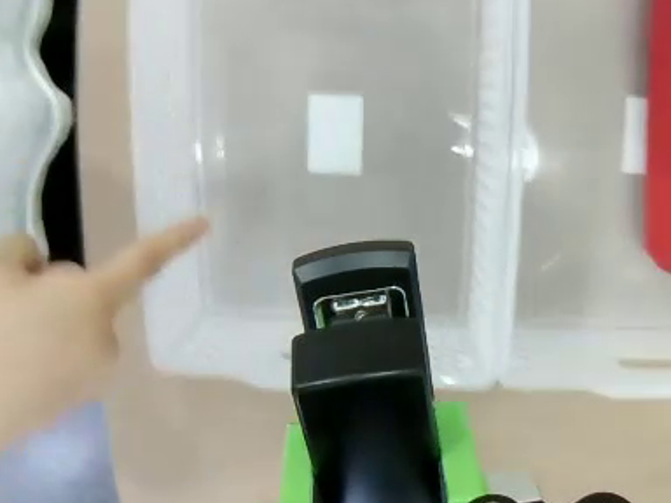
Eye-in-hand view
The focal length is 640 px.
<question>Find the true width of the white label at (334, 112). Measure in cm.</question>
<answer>3.5 cm.</answer>
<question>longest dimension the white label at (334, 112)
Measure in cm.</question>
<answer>5.2 cm.</answer>
